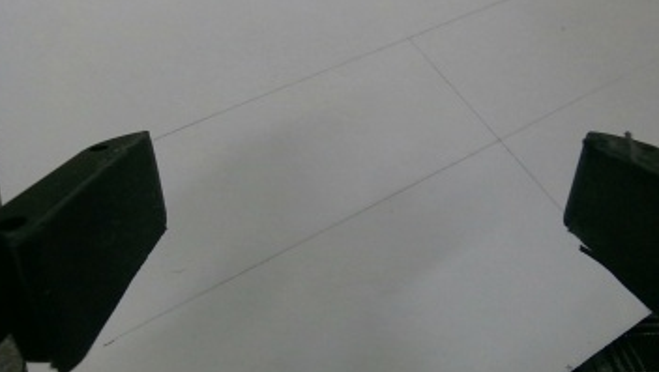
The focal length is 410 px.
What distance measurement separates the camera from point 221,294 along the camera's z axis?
0.183 metres

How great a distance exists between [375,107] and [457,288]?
11.1cm

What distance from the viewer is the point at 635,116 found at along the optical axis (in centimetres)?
23.2

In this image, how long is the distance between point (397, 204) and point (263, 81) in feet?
0.366

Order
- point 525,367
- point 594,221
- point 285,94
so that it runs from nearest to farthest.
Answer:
point 594,221 → point 525,367 → point 285,94

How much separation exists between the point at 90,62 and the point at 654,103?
34.3 centimetres

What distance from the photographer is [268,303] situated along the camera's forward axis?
0.181m

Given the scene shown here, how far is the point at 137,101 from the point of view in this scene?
9.30 inches

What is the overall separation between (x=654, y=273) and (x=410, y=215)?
137mm

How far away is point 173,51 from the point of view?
257mm

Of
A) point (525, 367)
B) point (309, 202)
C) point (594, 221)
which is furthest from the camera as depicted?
point (309, 202)

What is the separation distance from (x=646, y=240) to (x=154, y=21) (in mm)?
291

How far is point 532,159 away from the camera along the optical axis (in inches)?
8.57

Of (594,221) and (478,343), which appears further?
(478,343)

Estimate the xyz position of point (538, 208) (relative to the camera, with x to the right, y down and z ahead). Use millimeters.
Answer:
(107, 11, 204)

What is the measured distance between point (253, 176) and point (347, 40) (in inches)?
4.51

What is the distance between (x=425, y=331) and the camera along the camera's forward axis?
176mm

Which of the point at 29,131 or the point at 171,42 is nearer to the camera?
the point at 29,131

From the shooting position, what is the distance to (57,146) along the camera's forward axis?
8.67 inches

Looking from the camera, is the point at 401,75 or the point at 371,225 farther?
the point at 401,75

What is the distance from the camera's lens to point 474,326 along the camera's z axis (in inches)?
6.95

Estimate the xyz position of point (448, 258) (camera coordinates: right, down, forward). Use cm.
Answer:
(5.7, 3.5, 19.1)

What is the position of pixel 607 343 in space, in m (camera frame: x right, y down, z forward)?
(0.121, 0.068, 0.173)
